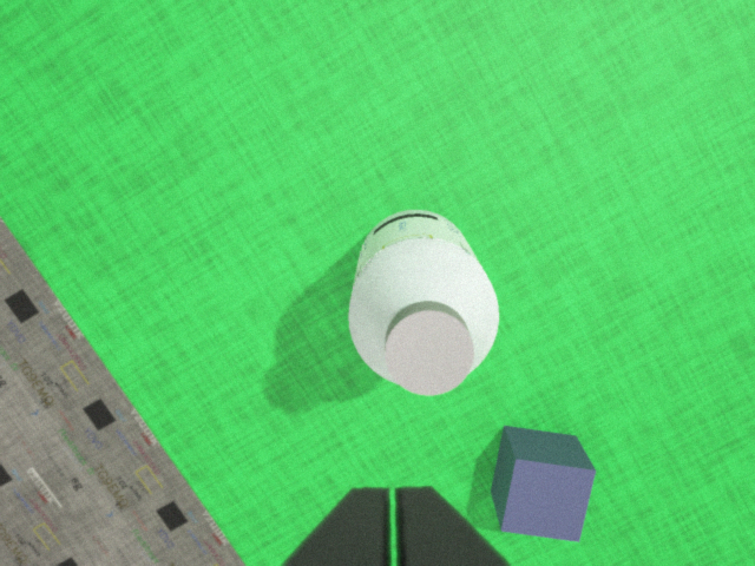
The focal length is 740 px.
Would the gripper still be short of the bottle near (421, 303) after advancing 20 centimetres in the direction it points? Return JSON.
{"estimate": false}
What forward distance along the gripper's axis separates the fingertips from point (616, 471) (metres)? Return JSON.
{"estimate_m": 0.26}
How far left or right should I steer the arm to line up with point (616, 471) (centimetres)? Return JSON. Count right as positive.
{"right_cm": 13}
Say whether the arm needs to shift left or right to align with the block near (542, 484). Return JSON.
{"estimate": "right"}
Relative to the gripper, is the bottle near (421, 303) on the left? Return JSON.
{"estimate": false}
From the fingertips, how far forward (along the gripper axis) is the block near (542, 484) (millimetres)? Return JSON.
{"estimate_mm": 220}
